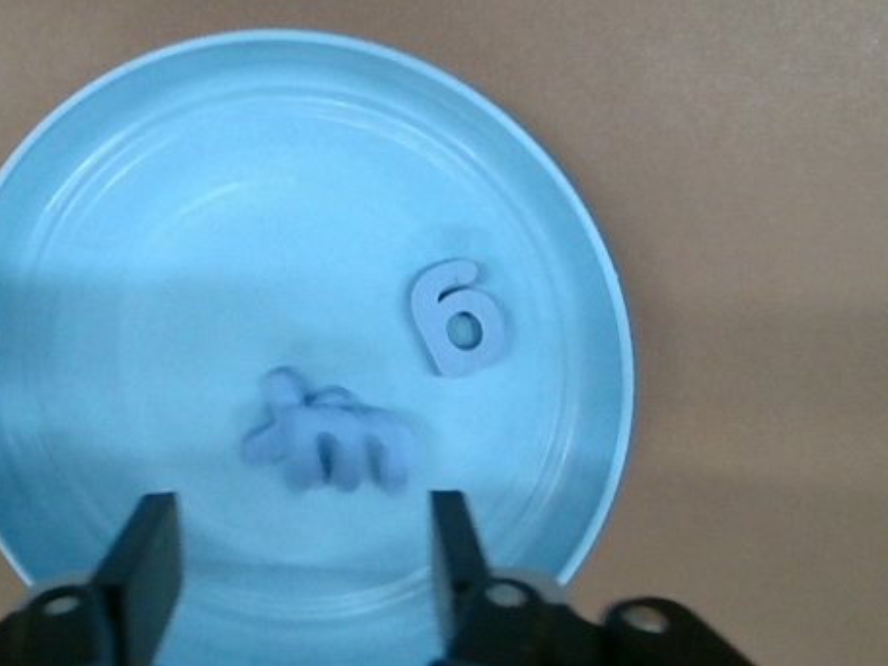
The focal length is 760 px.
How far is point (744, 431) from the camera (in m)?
0.232
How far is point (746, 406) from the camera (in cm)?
23.1
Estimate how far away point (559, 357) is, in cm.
21.8
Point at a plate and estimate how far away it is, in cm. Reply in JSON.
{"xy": [115, 306], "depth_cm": 23.7}
